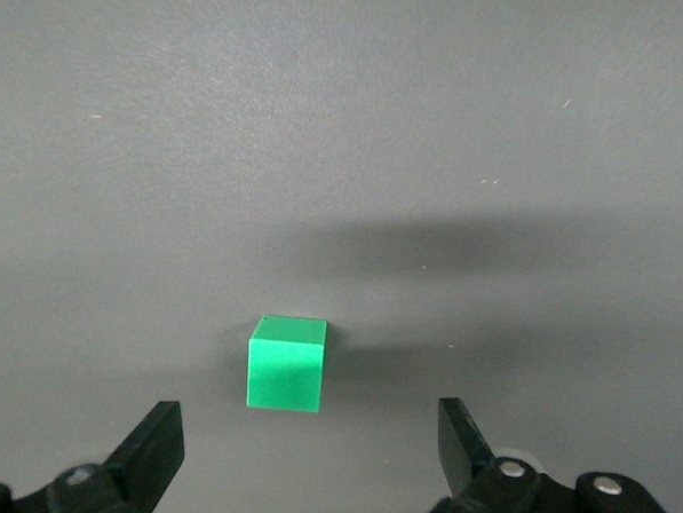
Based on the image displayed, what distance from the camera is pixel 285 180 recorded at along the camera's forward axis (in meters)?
0.222

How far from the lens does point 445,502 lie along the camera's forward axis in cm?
8.7

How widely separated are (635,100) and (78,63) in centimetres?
26.9

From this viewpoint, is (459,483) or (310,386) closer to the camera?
(459,483)

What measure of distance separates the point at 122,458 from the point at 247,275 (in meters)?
0.125

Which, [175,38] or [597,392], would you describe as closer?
[175,38]

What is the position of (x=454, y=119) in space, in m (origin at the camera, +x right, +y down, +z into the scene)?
(0.055, -0.066, 0.216)

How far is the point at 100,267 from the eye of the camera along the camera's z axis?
9.12 inches

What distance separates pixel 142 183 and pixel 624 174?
9.51 inches

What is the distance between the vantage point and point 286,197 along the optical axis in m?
0.224

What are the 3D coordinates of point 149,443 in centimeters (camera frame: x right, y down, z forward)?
(-5.5, 5.3, 12.5)

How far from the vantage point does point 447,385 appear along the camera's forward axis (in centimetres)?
24.2

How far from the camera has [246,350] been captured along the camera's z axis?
0.240 metres

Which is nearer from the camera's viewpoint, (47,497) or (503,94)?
(47,497)

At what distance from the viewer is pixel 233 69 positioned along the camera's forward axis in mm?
212

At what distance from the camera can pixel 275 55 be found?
0.211 metres

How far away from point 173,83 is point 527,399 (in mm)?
248

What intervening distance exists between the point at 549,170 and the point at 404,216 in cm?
7.5

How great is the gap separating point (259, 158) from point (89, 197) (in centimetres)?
9.0

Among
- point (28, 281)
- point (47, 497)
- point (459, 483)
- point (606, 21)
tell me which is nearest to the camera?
point (47, 497)

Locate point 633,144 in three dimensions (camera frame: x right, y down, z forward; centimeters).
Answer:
(14.3, -5.5, 21.7)

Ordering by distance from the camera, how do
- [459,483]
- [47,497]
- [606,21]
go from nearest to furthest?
[47,497]
[459,483]
[606,21]

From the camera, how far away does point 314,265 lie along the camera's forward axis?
23.1 cm
